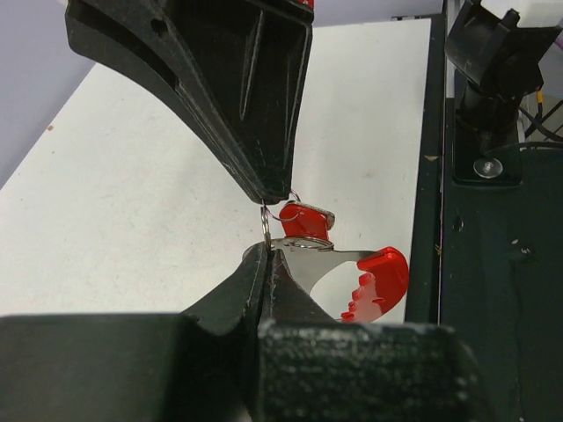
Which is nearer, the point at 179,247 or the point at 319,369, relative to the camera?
the point at 319,369

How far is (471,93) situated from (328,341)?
0.446 meters

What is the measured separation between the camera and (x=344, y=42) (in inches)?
23.28

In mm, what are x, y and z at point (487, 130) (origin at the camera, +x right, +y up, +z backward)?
(251, 102, -414)

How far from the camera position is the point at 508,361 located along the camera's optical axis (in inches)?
11.88

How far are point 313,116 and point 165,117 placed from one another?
0.876 ft

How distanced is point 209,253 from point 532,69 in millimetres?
398

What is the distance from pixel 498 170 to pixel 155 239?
0.434 metres

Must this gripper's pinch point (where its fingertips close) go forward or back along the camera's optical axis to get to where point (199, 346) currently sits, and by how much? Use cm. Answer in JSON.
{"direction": "back", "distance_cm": 10.8}

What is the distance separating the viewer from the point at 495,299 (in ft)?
1.082

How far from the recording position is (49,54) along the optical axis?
2.269 ft

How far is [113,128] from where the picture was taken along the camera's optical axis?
628 mm

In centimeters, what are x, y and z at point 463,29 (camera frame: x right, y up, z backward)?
(18.4, 18.6, -34.3)

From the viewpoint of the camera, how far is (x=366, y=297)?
0.587ft

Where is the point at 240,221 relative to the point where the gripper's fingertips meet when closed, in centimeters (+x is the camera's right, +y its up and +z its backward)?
(-4.6, 0.9, -30.3)

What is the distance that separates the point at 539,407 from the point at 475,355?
0.055 metres

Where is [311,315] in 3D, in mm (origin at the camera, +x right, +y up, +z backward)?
(7, -23, -79)

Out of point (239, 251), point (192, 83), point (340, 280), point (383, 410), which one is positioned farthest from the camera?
point (239, 251)

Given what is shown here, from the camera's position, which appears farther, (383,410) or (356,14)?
(356,14)

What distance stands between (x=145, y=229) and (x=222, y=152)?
366mm

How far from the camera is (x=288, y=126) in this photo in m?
0.156

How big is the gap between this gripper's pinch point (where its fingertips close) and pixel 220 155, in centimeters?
5.2

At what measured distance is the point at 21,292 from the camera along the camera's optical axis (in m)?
0.482

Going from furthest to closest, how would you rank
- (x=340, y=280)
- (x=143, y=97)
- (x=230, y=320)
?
(x=143, y=97)
(x=340, y=280)
(x=230, y=320)

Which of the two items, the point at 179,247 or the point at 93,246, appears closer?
the point at 179,247

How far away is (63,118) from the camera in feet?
2.259

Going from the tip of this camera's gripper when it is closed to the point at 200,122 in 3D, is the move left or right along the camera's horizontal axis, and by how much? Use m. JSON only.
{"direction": "left", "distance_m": 0.032}
